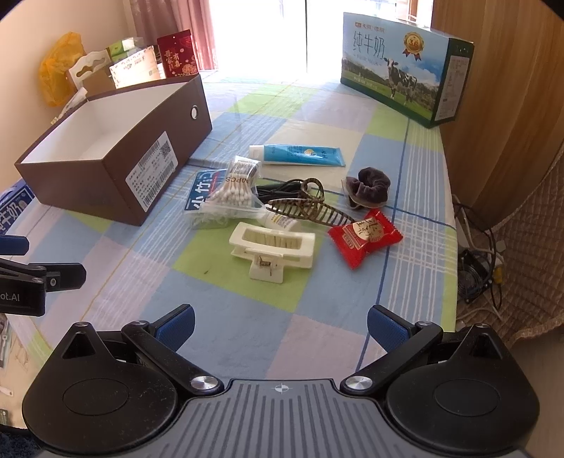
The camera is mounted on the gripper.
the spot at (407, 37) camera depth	330 millimetres
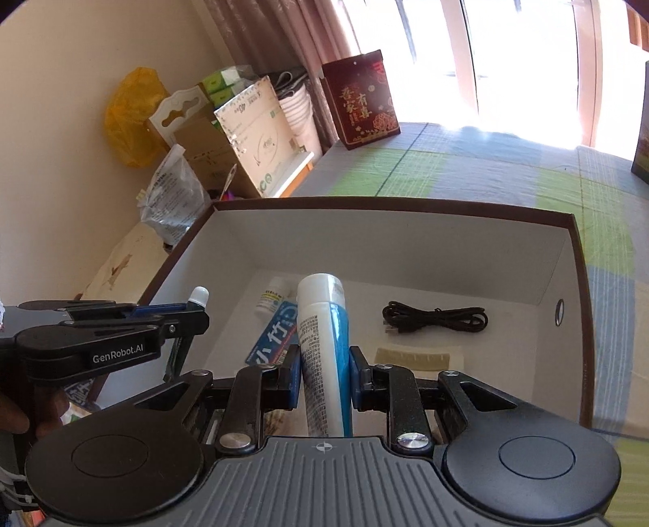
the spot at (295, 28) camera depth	1017 millimetres
